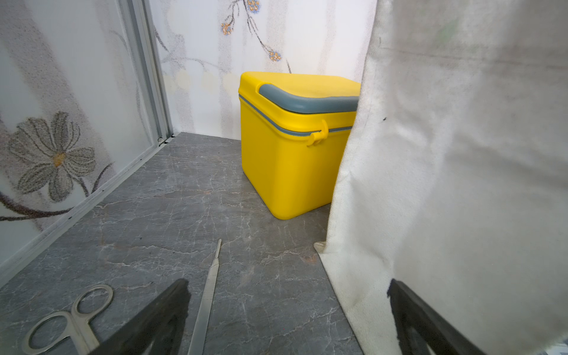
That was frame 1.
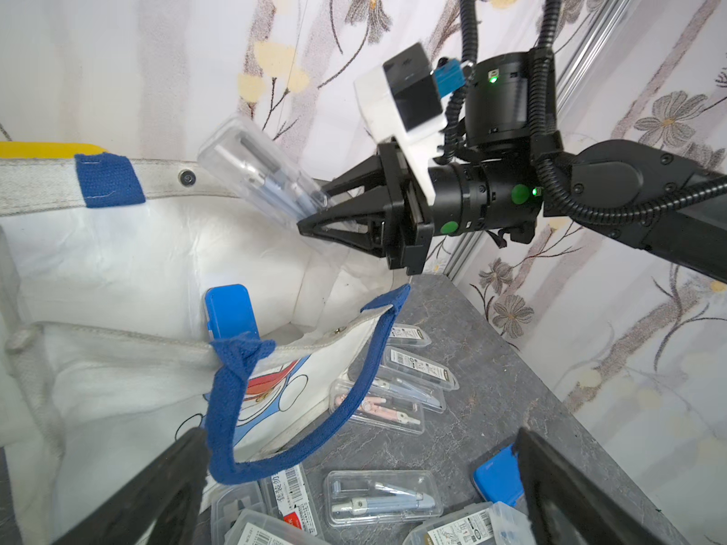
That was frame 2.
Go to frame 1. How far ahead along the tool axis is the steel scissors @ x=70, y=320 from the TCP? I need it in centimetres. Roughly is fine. 3 centimetres
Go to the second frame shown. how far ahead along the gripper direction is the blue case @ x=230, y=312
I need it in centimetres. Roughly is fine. 22 centimetres
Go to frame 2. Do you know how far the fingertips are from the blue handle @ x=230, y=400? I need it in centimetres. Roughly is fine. 10 centimetres
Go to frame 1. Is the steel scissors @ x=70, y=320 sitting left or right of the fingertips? left
